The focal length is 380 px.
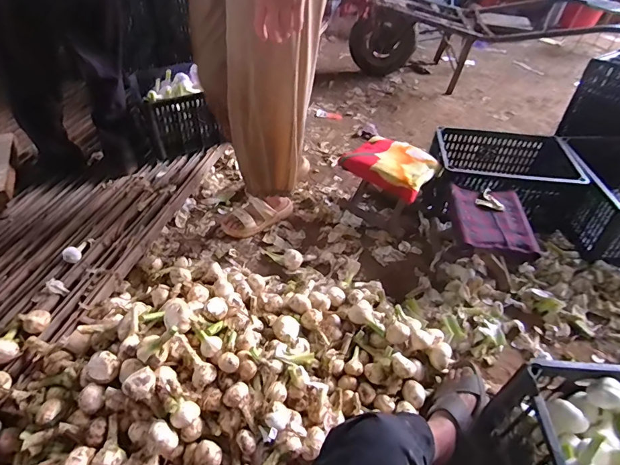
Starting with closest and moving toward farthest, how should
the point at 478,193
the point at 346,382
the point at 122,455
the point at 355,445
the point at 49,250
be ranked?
the point at 355,445 → the point at 122,455 → the point at 346,382 → the point at 49,250 → the point at 478,193

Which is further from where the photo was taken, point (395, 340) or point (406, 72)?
point (406, 72)

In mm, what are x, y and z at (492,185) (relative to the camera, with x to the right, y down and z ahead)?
(584, -149, 1232)

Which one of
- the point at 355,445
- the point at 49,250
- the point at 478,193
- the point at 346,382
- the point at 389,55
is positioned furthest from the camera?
the point at 389,55

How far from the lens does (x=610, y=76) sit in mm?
1484

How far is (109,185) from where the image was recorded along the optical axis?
129.3 centimetres

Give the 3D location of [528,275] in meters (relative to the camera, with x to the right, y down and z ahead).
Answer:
(0.691, 0.137, 1.225)

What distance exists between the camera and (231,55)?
2.852ft

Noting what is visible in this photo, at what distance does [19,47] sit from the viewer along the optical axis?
97.4cm

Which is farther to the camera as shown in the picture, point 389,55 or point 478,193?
point 389,55

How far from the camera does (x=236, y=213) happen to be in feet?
4.219

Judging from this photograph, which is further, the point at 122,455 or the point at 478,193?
the point at 478,193

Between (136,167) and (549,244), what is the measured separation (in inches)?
59.44

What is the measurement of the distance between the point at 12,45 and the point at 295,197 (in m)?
0.946

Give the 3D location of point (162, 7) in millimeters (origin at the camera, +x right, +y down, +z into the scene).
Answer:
(-615, -936, 1536)

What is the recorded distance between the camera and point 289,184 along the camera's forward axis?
116.2 centimetres

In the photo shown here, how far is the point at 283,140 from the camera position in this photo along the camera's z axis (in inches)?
40.64

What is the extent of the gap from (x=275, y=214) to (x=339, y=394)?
26.01 inches

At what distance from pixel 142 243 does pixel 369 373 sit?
0.752 meters

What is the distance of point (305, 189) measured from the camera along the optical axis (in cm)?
148.4

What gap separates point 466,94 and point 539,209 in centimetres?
117.8

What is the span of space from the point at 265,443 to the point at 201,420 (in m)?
0.138

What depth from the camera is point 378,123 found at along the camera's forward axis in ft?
6.440
